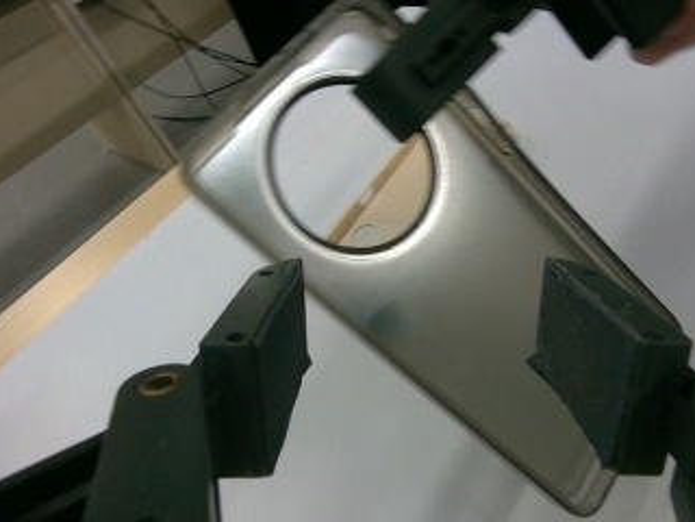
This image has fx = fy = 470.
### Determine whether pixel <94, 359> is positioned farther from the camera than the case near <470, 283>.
yep

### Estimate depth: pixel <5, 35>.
130 centimeters

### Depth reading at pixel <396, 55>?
13 centimeters

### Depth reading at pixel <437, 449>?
22 centimeters

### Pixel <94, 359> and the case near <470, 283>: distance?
29 centimeters

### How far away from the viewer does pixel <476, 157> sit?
15 centimeters

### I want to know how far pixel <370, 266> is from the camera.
15 centimeters

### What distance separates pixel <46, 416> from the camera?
31 centimeters

